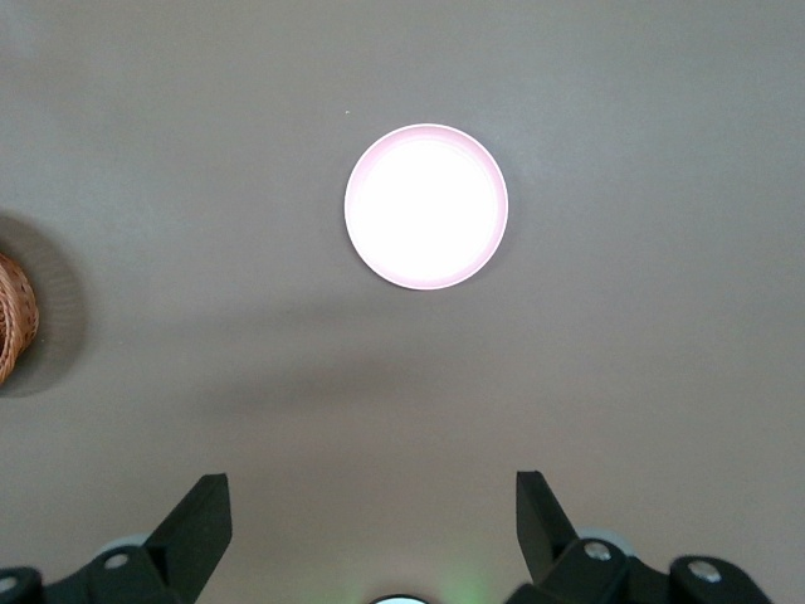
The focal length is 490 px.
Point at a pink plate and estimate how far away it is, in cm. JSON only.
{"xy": [427, 208], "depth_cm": 59.9}
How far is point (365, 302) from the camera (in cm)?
63.6
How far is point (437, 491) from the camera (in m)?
0.68
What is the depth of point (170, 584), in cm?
11.3
